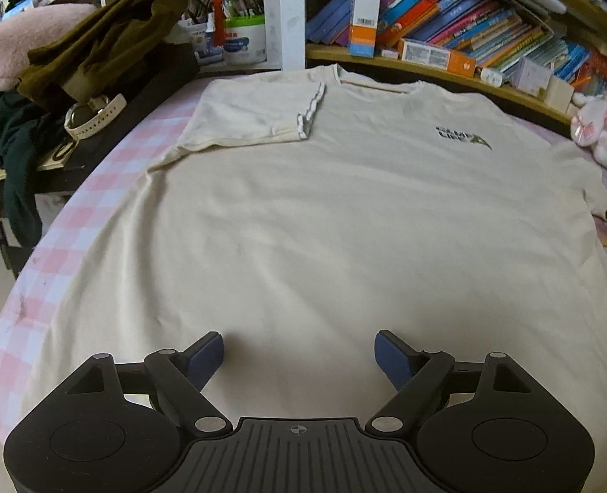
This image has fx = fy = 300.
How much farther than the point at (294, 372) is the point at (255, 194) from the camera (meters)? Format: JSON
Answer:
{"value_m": 0.091}
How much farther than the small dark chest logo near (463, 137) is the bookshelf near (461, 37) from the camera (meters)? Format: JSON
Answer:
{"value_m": 0.094}
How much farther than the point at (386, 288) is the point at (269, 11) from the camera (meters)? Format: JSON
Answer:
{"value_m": 0.254}
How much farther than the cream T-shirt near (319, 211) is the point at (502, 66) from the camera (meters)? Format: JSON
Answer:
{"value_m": 0.214}
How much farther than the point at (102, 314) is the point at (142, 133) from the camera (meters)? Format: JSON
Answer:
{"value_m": 0.167}
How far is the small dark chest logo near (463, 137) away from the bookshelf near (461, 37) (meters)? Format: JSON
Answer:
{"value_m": 0.302}
